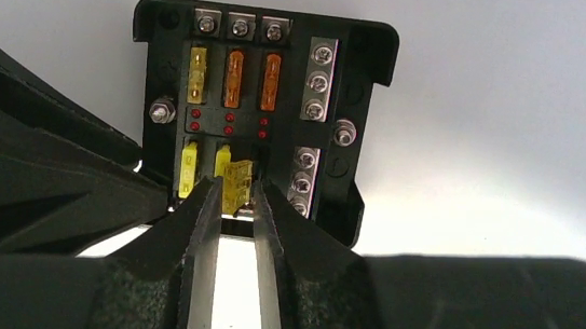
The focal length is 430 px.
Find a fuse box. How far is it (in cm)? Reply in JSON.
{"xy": [263, 105], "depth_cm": 14.4}
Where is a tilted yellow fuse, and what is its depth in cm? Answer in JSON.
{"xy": [239, 179], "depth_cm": 15.5}
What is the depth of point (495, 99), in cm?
17.4
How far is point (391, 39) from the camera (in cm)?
13.6
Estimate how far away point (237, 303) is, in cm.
20.9
